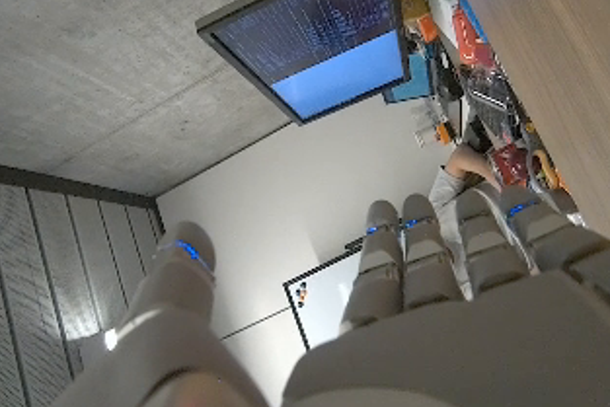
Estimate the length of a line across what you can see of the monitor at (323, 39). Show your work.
Physical size ≈ 36.8 cm
Edge pixels: (243, 74), (398, 8)
Size in the image = √((398 − 243)² + (74 − 8)²) = 168 px
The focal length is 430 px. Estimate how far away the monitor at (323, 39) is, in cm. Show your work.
Distance = focal length × physical size ÷ size in the image = 430 × 36.8 ÷ 168 = 94.2 cm
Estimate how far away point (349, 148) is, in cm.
234.7
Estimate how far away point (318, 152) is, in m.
2.393
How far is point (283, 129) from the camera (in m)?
2.470
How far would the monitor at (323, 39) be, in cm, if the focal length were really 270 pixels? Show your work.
Distance = focal length × physical size ÷ size in the image = 270 × 36.8 ÷ 168 = 59.1 cm
